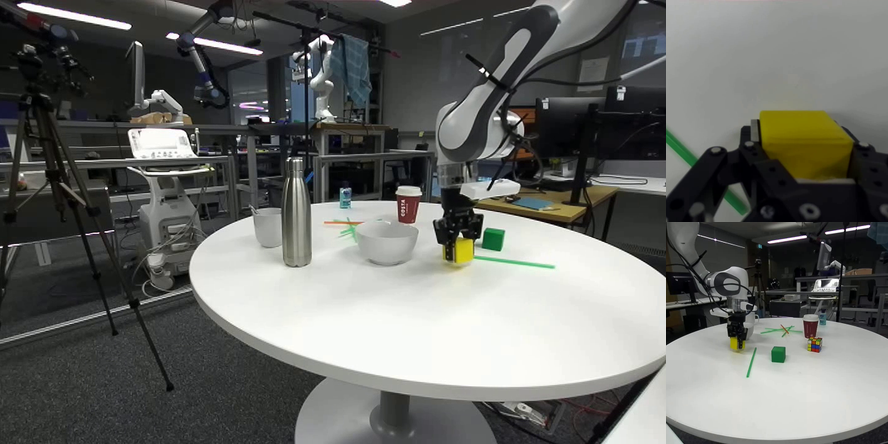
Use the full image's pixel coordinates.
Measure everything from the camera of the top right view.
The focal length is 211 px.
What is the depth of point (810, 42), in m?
0.173
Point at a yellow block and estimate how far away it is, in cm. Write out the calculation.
Position in the image: (805, 155)
Edge pixels: (762, 145), (852, 145)
Span in the image = 852 - 762 = 90 px
True span: about 5.3 cm
Distance from the camera = focal length * true span / span in the image = 211 * 5.3 / 90 = 12.4 cm
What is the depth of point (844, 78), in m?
0.178
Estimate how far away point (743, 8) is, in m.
0.170
